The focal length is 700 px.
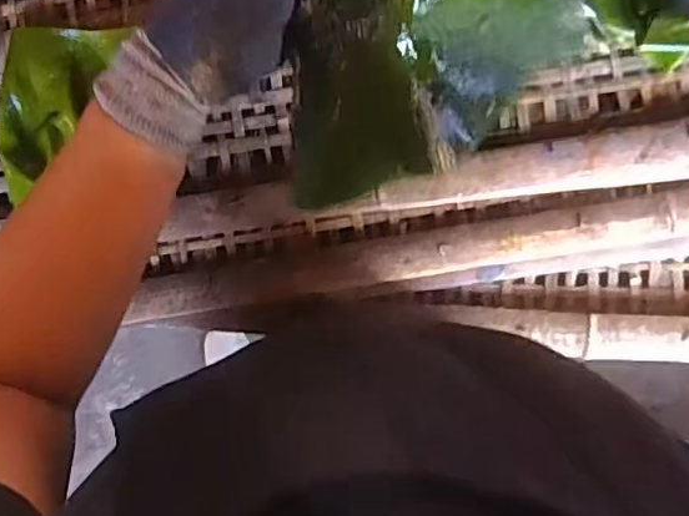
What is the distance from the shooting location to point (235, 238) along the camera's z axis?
0.615 metres

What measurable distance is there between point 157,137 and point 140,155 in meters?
0.014

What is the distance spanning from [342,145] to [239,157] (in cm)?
15.1

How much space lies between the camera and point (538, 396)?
12.35 inches

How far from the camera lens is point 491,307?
69.7cm

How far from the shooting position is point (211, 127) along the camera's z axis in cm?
55.7

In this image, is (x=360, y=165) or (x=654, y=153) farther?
(x=654, y=153)

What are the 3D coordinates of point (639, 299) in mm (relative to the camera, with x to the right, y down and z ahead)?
(255, 33, 720)

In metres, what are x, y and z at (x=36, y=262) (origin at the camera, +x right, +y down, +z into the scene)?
(-0.154, 0.003, 0.326)

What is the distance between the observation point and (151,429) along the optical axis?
0.295 metres

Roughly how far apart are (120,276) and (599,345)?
1.561ft

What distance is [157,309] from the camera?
607mm

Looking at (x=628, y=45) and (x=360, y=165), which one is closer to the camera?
(x=360, y=165)

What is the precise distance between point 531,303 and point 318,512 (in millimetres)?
493

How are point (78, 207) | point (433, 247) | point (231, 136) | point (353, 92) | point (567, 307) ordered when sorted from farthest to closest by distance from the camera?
point (567, 307) > point (433, 247) > point (231, 136) > point (353, 92) > point (78, 207)

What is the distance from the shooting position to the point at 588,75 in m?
0.594

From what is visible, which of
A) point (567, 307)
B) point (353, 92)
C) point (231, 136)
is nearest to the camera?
point (353, 92)

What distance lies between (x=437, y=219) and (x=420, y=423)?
36.6 centimetres

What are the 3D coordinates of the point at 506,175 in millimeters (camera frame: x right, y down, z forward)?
(117, -67, 579)

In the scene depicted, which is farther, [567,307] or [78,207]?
[567,307]

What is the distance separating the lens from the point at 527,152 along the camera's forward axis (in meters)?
0.577

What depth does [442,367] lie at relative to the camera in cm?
31.7

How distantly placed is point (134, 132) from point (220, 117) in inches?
8.43
